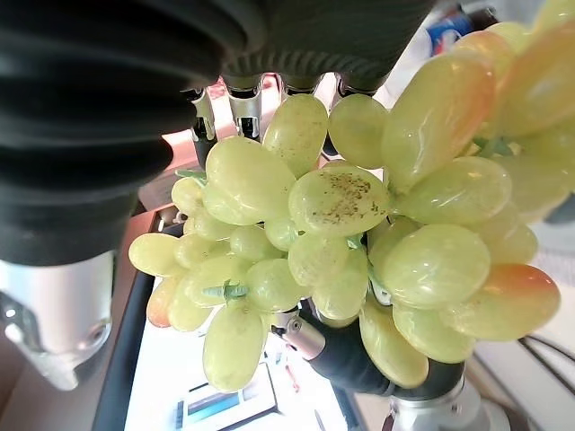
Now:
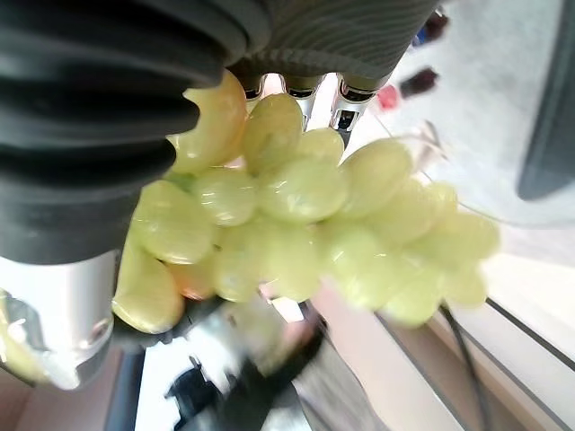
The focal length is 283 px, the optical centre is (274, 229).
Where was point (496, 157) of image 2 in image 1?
hidden
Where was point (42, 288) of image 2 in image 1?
on the gripper
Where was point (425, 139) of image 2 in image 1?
hidden
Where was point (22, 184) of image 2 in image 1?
on the gripper
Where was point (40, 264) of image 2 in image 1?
on the gripper
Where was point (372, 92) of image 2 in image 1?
on the gripper
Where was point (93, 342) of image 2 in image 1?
on the gripper
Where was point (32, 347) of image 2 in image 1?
on the gripper
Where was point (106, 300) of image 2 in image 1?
on the gripper
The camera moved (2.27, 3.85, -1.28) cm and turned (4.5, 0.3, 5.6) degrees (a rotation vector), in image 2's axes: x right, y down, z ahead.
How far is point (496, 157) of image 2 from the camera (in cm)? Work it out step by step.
Same point in image 1: hidden, so can't triangulate
Depth by eye ≈ 59.3 cm
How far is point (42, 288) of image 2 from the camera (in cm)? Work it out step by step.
Same point in image 1: it moves with the camera, so can't triangulate
Depth by eye ≈ 5.7 cm
